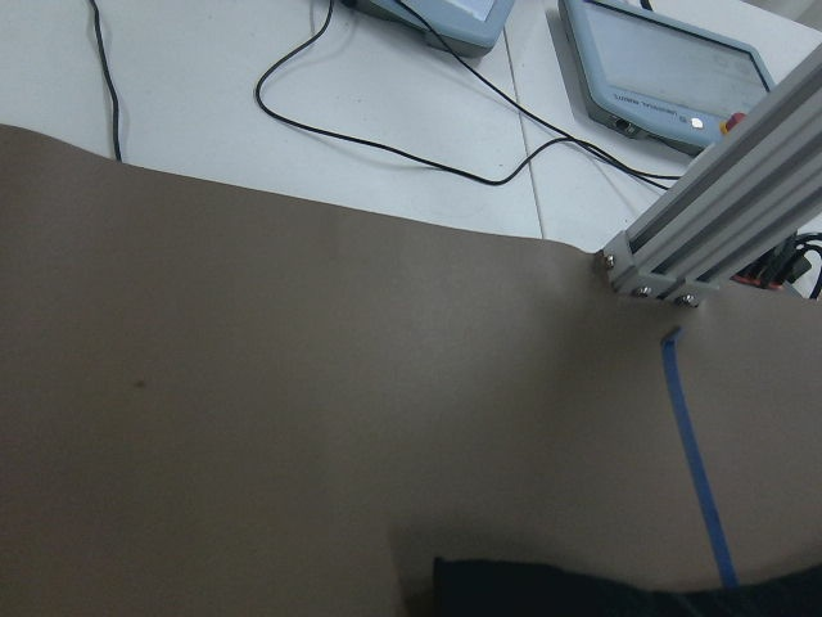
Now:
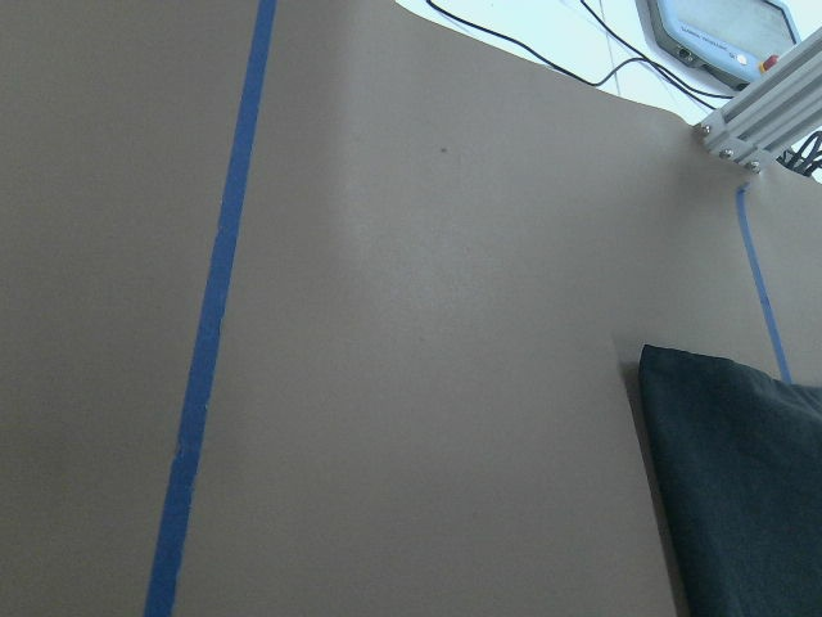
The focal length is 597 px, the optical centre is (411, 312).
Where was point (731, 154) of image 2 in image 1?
[649, 292]
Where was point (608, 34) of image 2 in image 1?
[521, 113]
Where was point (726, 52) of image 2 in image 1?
[676, 116]
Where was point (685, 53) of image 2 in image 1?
[623, 124]
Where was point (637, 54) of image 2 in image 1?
[560, 134]
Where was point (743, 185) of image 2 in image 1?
[671, 332]
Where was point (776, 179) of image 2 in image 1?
[729, 309]
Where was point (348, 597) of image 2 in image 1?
out of view
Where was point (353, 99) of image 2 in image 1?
out of view
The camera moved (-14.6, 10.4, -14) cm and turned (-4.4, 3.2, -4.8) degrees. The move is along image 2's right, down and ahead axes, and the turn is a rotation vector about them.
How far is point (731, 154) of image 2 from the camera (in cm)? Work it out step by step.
In image 1: (649, 292)
Lens distortion: small
Corrected for the turn = (649, 292) rotated by (4.4, -3.2, 4.8) degrees = (615, 265)
Shift in x = 615 - 731 = -116 px
Pixels from centre = 615 - 411 = 204 px
Depth = (focal length * move right - pixels from centre * move ahead) / shift = (597 * (-14.6) - 204 * (-14)) / (-116) = (-8716.2 - (-2856)) / (-116) = -5860.2 / (-116) = 50.5 cm
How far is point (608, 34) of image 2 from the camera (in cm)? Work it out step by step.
In image 1: (521, 113)
Lens distortion: small
Corrected for the turn = (521, 113) rotated by (4.4, -3.2, 4.8) degrees = (508, 72)
Shift in x = 508 - 608 = -100 px
Pixels from centre = 508 - 411 = 97 px
Depth = (focal length * move right - pixels from centre * move ahead) / shift = (597 * (-14.6) - 97 * (-14)) / (-100) = (-8716.2 - (-1358)) / (-100) = -7358.2 / (-100) = 73.6 cm
